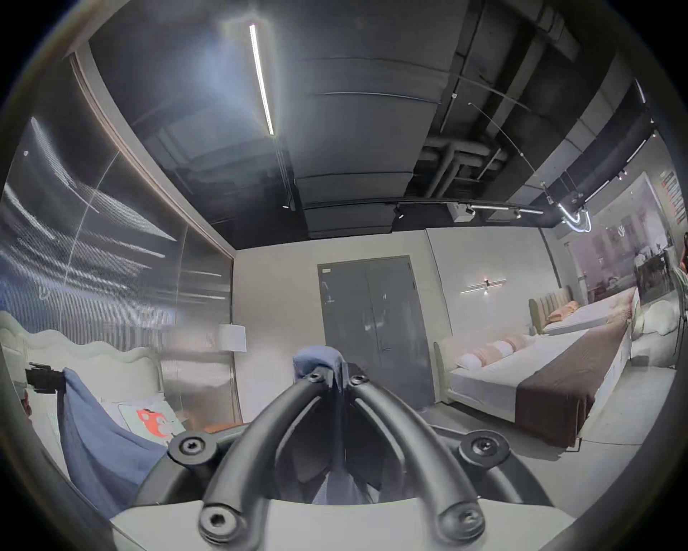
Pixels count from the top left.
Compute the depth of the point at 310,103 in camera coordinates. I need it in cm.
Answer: ~114.9 cm
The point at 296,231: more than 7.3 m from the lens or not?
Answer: No
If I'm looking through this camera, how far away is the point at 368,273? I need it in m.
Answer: ~3.036 m
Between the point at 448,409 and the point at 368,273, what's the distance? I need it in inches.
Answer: ~89.6 in
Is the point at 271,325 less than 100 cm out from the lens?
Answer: No
